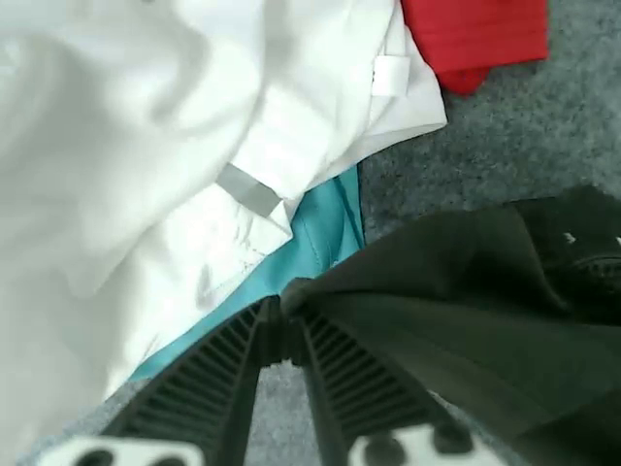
Q1. The teal shirt at column 325, row 228 and point column 159, row 172: which is further from the camera?
A1. teal shirt at column 325, row 228

Q2. The white shirt at column 147, row 127 and point column 475, row 110: which is further from the camera?
A2. point column 475, row 110

Q3. Point column 256, row 205 and point column 483, row 162: which is further from the camera?
A3. point column 483, row 162

Q4. Estimate the real-world distance between the white shirt at column 147, row 127 and the teal shirt at column 325, row 228. Report lengths in meters. Digits only.
A4. 0.084

Q5. depth from camera for point column 330, row 40
Report lengths in meters. Digits only.
A5. 0.145

Q6. Tell me how far into the scene point column 191, row 286 sits, measured from the camera. Report lengths in meters. Digits only.
A6. 0.161

Q7. Please determine how far apart point column 330, row 40 and point column 159, row 172 are. Report lengths in meters. Digits only.
A7. 0.070

